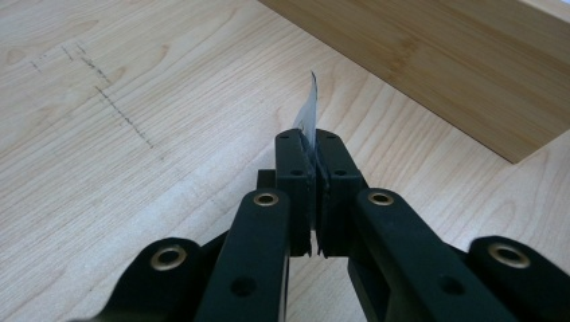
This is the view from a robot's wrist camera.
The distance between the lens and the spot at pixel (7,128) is 16.5 cm.
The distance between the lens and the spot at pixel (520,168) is 16.8 cm.
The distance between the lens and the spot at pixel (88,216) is 14.2 cm.
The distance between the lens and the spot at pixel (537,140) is 15.1 cm.
